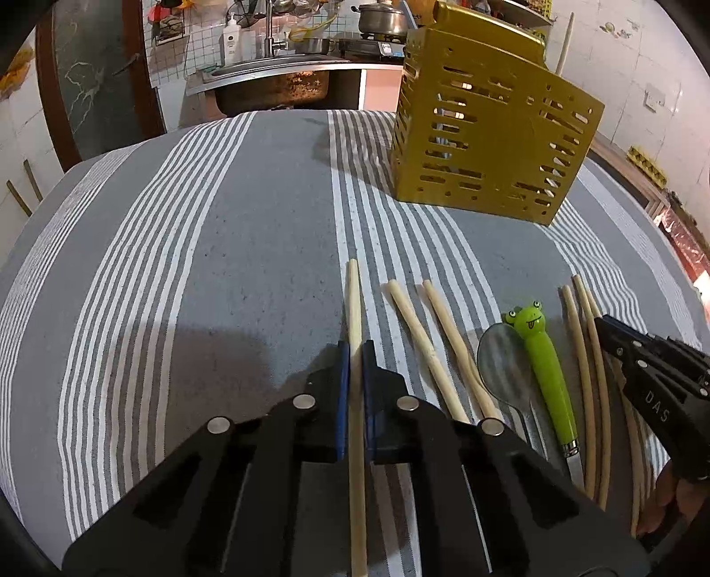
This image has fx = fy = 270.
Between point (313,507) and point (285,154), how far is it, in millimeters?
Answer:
approx 256 millimeters
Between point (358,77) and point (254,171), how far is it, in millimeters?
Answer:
approx 910 millimeters
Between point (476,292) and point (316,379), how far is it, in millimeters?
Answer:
approx 106 millimeters
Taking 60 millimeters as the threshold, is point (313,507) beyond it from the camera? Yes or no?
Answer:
yes
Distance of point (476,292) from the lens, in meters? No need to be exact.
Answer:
0.15 meters.
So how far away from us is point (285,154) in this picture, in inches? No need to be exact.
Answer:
9 inches.
